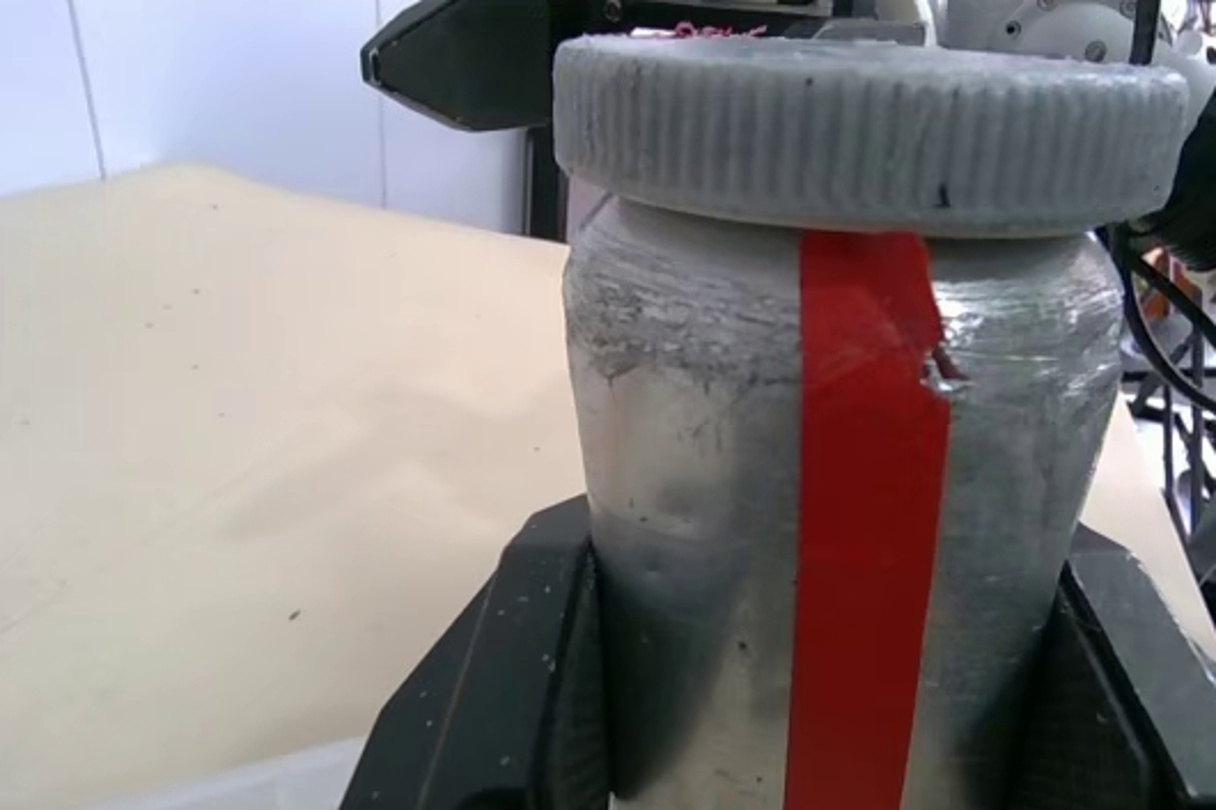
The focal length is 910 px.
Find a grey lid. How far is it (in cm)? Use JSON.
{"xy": [813, 134], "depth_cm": 5.7}
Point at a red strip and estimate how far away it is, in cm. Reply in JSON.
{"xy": [875, 425], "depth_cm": 6.0}
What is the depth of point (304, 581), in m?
0.319
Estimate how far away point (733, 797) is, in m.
0.073
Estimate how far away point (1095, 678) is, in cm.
6.5
